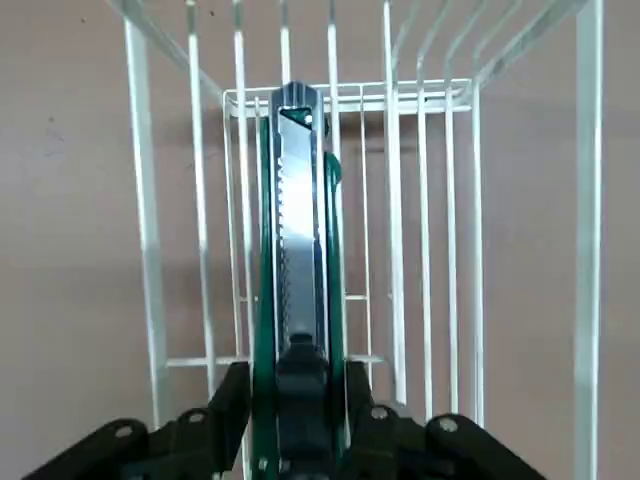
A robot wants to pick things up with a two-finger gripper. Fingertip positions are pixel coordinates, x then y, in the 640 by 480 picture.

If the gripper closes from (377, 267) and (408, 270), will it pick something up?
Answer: Yes

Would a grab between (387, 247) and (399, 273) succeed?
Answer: No

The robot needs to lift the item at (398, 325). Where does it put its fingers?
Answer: [[373, 260], [413, 259]]

